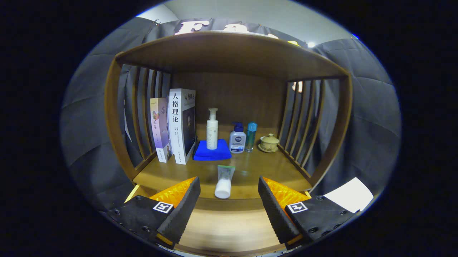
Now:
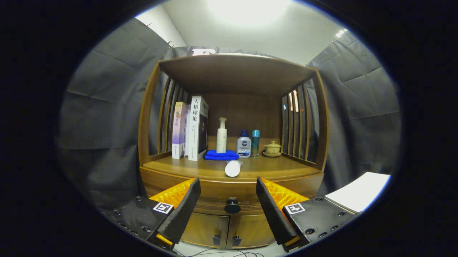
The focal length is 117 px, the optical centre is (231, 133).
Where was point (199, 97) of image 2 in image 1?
[178, 91]
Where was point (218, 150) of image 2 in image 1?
[208, 145]
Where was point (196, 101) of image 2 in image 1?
[176, 96]
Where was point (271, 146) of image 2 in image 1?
[268, 143]
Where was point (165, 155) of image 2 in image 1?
[151, 159]
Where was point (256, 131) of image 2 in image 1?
[252, 124]
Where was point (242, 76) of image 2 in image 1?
[239, 57]
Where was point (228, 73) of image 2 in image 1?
[218, 54]
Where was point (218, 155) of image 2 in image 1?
[208, 155]
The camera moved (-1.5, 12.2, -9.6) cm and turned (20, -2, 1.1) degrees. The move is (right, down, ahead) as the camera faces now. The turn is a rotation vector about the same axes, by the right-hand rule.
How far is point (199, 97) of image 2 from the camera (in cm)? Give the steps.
Match in image 1: (178, 91)
Lens distortion: too large to triangulate
Depth by eye ≈ 40.3 cm
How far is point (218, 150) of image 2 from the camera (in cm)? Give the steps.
Match in image 1: (208, 145)
Lens distortion: small
Without the rotation = (208, 145) rotated by (-20, 2, -1.1) degrees = (211, 190)
Parallax in y = 190 - 150 = 40 px
Pixels from centre = 190 - 133 = 57 px
Depth = (focal length × move down - pixels from centre × move ahead) / parallax = (117 × 12.2 - 57 × (-9.6)) / 40 = (1427.4 - (-547.2)) / 40 = 1974.6 / 40 = 49.4 cm
